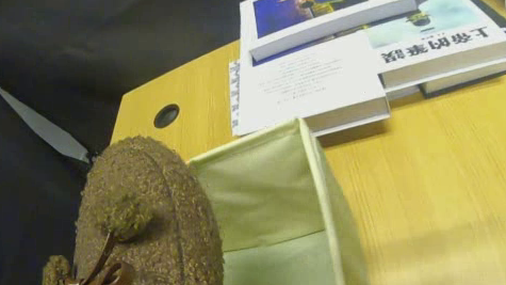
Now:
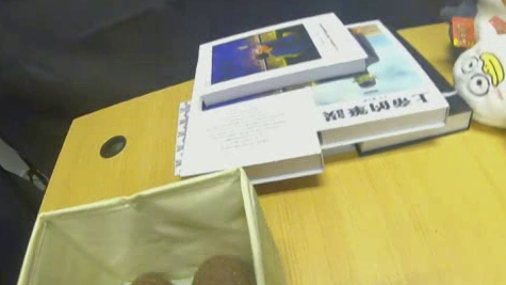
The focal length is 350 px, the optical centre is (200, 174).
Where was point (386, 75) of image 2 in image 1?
[439, 12]
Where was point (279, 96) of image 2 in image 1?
[331, 43]
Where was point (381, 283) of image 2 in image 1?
[464, 235]
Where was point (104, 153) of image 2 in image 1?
[158, 123]
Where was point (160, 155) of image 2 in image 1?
[216, 118]
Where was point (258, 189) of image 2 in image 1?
[322, 141]
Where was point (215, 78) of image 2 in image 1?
[261, 32]
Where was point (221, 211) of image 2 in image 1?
[284, 169]
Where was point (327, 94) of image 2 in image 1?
[382, 36]
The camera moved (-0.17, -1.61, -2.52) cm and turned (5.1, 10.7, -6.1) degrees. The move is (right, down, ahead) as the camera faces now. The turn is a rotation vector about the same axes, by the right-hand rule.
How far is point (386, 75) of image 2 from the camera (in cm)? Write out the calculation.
Same point in image 1: (439, 12)
Lens distortion: too large to triangulate
Estimated depth: about 39.4 cm
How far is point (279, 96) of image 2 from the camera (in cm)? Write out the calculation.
Same point in image 1: (331, 43)
Lens distortion: too large to triangulate
Estimated depth: about 43.8 cm
